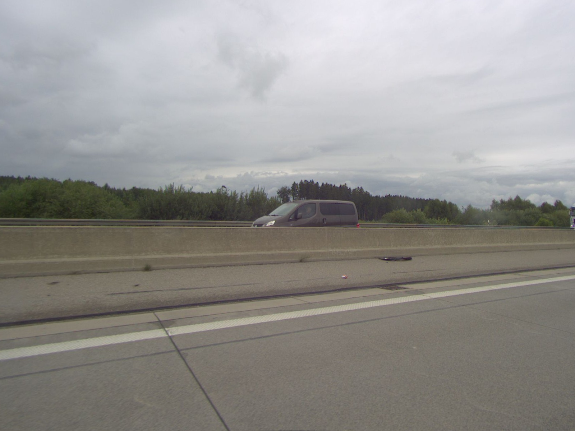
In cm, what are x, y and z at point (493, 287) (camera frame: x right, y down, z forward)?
(451, 150, 759)

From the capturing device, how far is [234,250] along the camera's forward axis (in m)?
8.70

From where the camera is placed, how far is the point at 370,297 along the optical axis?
6.55 metres

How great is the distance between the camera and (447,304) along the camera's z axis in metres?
6.04

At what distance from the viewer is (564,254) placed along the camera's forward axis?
14060 mm

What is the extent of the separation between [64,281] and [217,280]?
8.86 feet

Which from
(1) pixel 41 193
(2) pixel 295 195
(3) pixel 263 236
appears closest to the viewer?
(3) pixel 263 236

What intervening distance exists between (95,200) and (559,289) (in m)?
44.1

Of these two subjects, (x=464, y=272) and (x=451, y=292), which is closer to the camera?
(x=451, y=292)

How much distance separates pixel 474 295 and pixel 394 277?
6.68 ft

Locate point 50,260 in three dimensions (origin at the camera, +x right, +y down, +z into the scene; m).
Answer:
(-4.51, 0.82, 6.87)

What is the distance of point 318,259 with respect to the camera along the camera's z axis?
31.6ft

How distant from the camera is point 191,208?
46209 millimetres

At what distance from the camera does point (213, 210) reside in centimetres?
4905

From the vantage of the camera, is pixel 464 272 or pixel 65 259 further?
pixel 464 272

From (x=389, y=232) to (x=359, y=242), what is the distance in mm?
1302

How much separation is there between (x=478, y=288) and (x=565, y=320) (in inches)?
91.7

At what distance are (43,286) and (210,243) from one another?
3.33 metres

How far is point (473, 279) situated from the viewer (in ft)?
28.3

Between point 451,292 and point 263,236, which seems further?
point 263,236

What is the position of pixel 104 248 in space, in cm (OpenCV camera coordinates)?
(-373, 64, 733)

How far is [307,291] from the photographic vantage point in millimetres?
6985

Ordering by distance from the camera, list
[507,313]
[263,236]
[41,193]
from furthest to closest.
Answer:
1. [41,193]
2. [263,236]
3. [507,313]
